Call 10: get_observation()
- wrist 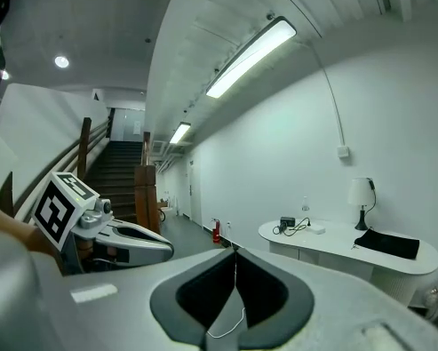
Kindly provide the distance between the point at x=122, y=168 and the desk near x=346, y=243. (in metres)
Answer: 3.87 m
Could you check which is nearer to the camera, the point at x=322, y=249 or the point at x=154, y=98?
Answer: The point at x=322, y=249
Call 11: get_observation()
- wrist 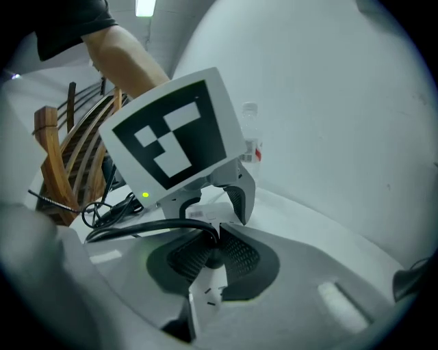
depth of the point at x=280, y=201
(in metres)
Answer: 0.25 m
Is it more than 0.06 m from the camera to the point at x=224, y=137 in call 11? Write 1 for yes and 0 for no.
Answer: 1
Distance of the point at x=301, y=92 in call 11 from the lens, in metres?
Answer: 0.17 m
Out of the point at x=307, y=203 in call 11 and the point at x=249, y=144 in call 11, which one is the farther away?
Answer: The point at x=307, y=203 in call 11
